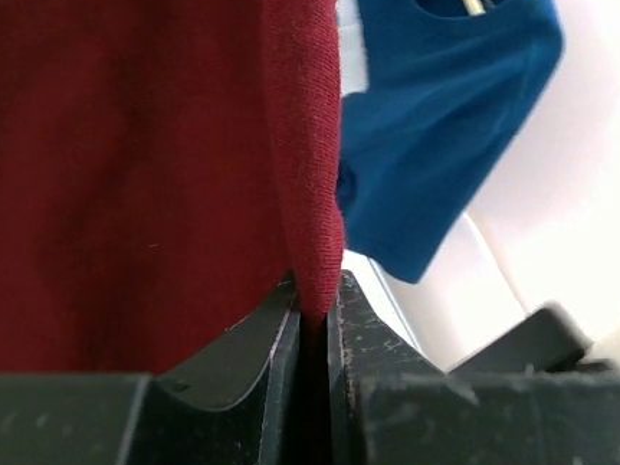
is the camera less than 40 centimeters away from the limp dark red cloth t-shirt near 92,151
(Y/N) Y.
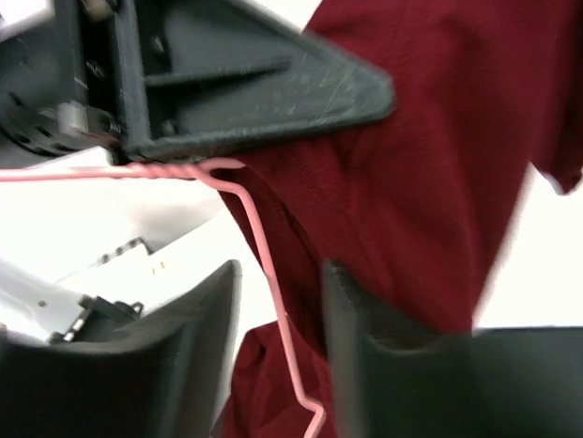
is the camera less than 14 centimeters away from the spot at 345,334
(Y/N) Y.
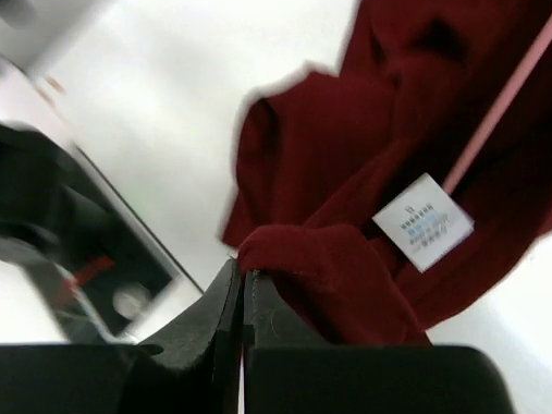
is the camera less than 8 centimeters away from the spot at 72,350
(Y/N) Y.
